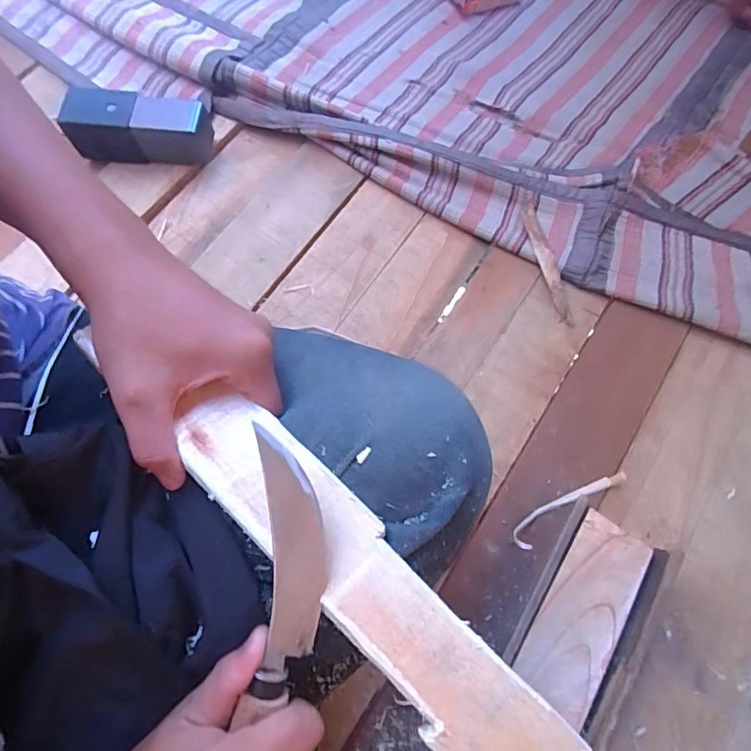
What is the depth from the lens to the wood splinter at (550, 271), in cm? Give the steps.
Edges: (524, 203), (572, 326)
Physical size parallel to the image plane: about 14.9 cm
Apparent size = sqrt((572 - 524)^2 + (326 - 203)^2) = 132 px
Focal length: about 500 px
Distance = focal length * physical size / apparent size = 500 * 14.9 / 132 = 56.4 cm
